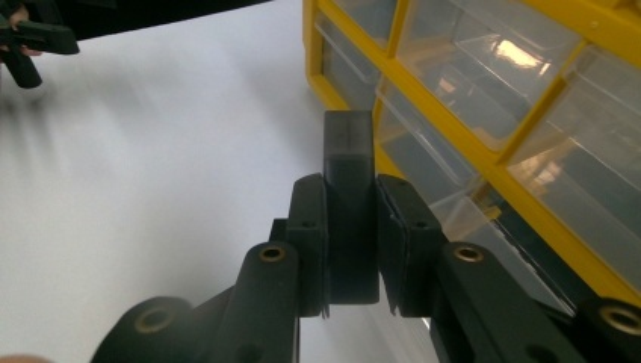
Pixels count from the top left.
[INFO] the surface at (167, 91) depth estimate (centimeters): 41.0
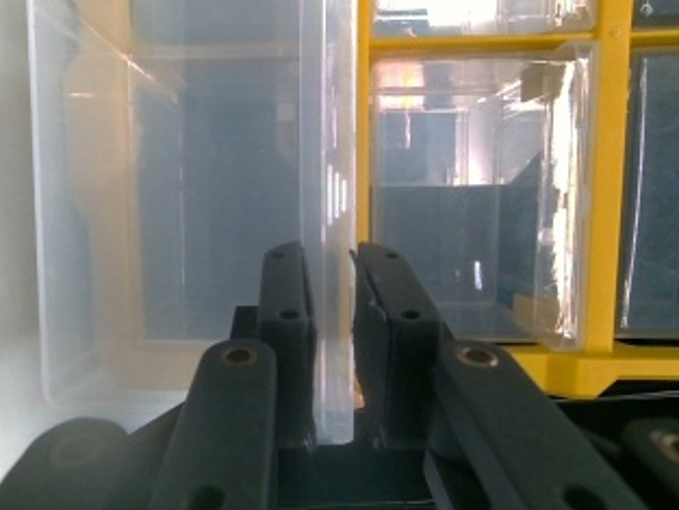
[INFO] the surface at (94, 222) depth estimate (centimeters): 16.1
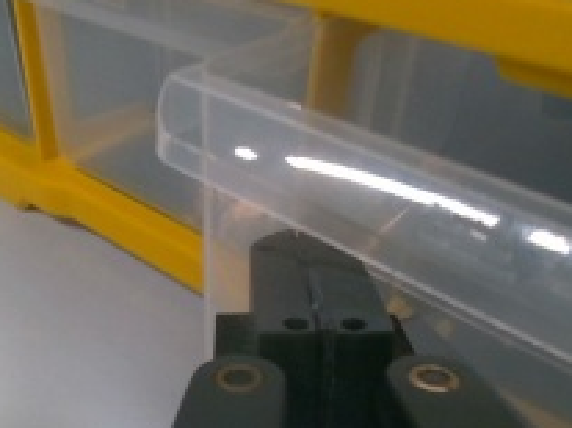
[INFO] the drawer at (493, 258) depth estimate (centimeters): 6.9
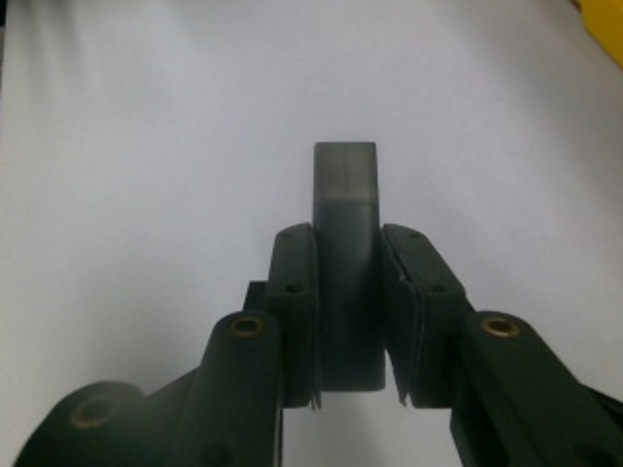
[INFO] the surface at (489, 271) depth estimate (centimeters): 18.0
